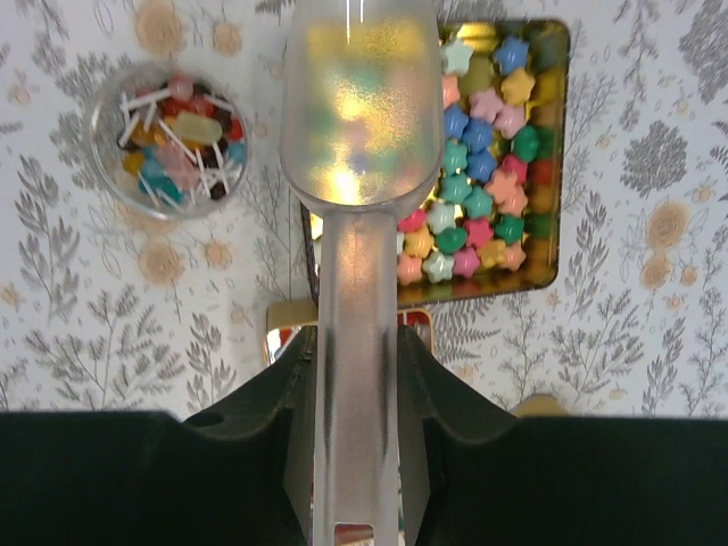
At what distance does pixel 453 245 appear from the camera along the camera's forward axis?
0.322 m

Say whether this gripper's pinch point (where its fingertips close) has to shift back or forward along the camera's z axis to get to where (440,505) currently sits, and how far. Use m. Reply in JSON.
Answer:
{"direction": "back", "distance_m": 0.088}

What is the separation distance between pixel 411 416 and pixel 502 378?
12.87 inches

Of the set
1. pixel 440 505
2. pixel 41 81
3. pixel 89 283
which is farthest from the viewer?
pixel 89 283

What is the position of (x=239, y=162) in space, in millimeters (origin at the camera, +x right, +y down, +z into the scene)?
(-80, -75, 287)

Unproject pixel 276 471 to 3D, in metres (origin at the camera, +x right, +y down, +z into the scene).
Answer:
(-0.013, 0.029, 0.066)

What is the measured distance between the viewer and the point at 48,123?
0.271m

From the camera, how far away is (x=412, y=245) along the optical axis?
32.1 cm

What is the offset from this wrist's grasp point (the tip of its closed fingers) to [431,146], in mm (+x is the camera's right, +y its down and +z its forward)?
(24, -64, 2)

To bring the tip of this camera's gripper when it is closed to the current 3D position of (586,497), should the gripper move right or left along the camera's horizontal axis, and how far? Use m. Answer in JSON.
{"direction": "right", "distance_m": 0.017}

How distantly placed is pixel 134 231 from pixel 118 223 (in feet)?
0.036

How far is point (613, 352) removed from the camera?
0.406 meters

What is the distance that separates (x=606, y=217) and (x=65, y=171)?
15.75 inches

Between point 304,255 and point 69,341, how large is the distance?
0.174 metres

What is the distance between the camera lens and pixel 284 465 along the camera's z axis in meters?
0.071

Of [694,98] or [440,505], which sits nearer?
[440,505]

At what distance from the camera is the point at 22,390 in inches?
12.27

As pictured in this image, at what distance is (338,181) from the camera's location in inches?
5.57

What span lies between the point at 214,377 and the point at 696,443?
0.340m

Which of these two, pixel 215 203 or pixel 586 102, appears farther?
pixel 586 102

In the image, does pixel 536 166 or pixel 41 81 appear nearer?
pixel 41 81

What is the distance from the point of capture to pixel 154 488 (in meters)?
0.035

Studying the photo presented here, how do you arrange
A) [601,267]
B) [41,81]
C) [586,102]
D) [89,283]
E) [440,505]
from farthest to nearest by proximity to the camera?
[601,267]
[586,102]
[89,283]
[41,81]
[440,505]

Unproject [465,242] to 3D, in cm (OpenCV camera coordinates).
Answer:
(7.4, -2.6, 32.8)

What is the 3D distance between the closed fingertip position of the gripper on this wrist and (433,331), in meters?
0.222

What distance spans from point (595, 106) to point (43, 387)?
0.456 meters

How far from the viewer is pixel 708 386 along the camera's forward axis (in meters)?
0.443
